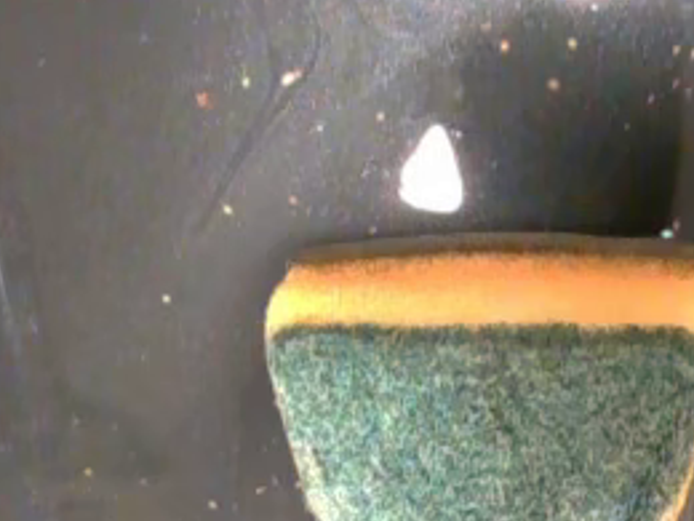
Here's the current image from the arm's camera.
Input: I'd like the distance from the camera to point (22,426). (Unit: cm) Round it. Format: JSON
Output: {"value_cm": 14}
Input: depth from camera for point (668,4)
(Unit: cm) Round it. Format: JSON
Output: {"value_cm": 11}
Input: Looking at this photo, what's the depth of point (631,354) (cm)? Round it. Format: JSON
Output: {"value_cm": 9}
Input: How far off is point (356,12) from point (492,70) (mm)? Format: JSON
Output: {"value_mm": 20}
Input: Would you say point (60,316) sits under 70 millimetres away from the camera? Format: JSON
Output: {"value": false}
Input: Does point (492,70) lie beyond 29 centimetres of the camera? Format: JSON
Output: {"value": false}
